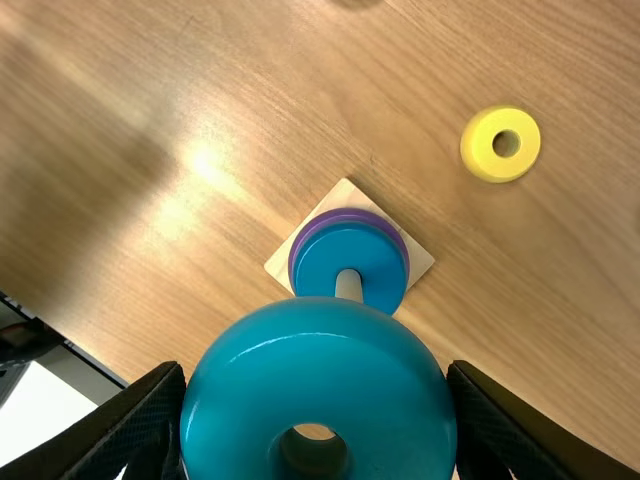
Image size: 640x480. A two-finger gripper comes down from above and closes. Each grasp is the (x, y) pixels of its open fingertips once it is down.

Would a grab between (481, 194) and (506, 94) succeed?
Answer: Yes

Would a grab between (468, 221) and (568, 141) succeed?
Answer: No

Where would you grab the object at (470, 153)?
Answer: [[490, 91], [497, 196]]

